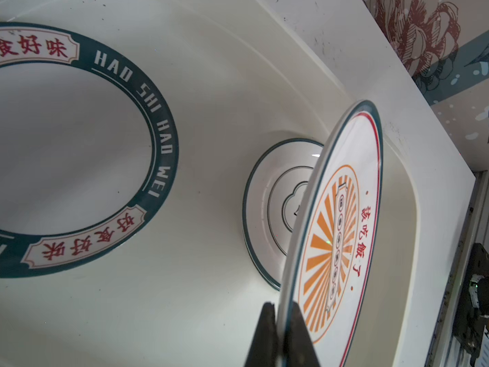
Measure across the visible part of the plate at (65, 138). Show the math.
True size ≈ 17.8 cm
Opposite edges: (65, 30), (65, 269)
Size in pixels = 269 − 30 = 239 px
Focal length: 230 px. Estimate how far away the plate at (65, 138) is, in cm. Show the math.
Depth = focal length × true size / size in pixels = 230 × 17.8 / 239 = 17.1 cm
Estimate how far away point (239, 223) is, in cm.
26.4
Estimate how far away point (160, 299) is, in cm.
21.4
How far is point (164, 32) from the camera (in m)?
0.269
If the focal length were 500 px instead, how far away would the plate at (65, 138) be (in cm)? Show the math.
Depth = focal length × true size / size in pixels = 500 × 17.8 / 239 = 37.2 cm
